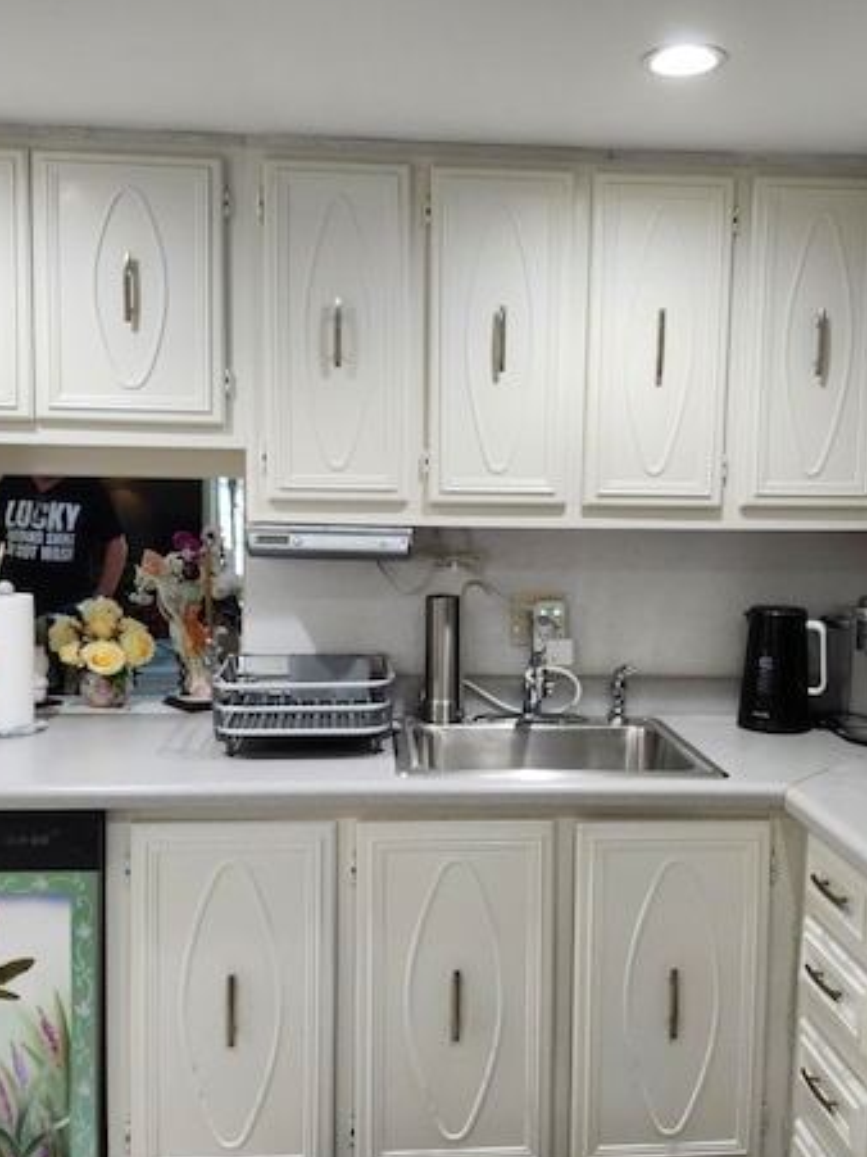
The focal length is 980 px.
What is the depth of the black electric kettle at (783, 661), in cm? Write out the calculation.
Endpoints: (783, 605), (783, 734)
True size ≈ 31.6 cm
Size in pixels = 734 - 605 = 129 px
Distance from the camera = focal length · true size / size in pixels = 980 · 31.6 / 129 = 240.1 cm
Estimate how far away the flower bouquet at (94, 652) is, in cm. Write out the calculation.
Endpoints: (59, 614), (122, 706)
True size ≈ 28.1 cm
Size in pixels = √((122 - 59)² + (706 - 614)²) = 112 px
Distance from the camera = focal length · true size / size in pixels = 980 · 28.1 / 112 = 245.9 cm
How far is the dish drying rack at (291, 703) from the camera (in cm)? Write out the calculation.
Endpoints: (211, 705), (394, 703)
True size ≈ 40.0 cm
Size in pixels = √((394 - 211)² + (705 - 703)²) = 183 px
Distance from the camera = focal length · true size / size in pixels = 980 · 40.0 / 183 = 214.2 cm
